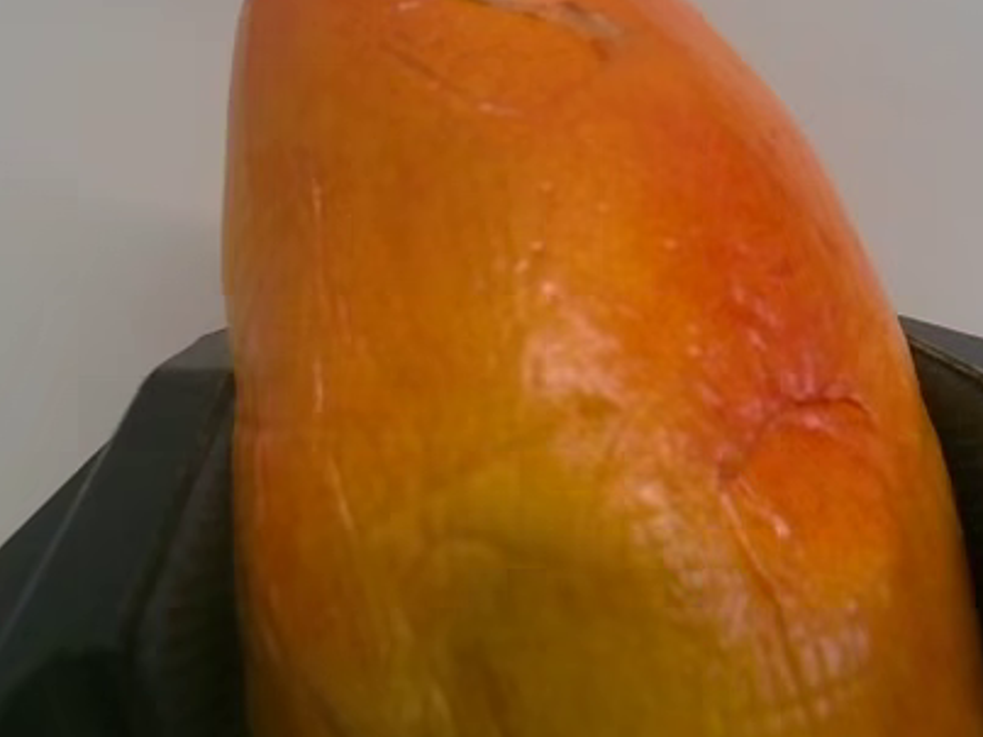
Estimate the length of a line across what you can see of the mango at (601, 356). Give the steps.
True span: about 4.7 cm
Edge pixels: (236, 374), (901, 343)
Span in pixels = sqrt((901 - 236)^2 + (374 - 343)^2) = 666 px
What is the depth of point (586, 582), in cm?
5.4
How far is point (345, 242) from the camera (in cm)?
6.1
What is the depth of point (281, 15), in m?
0.07
